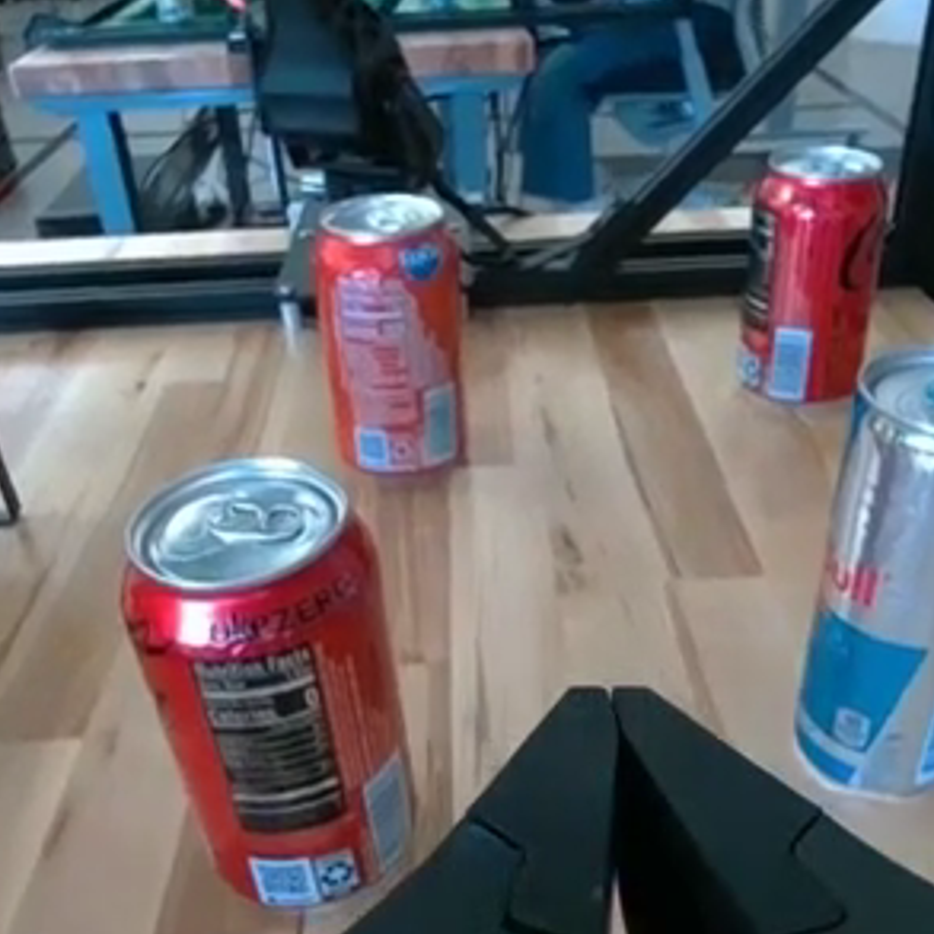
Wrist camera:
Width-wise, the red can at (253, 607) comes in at 2 inches.
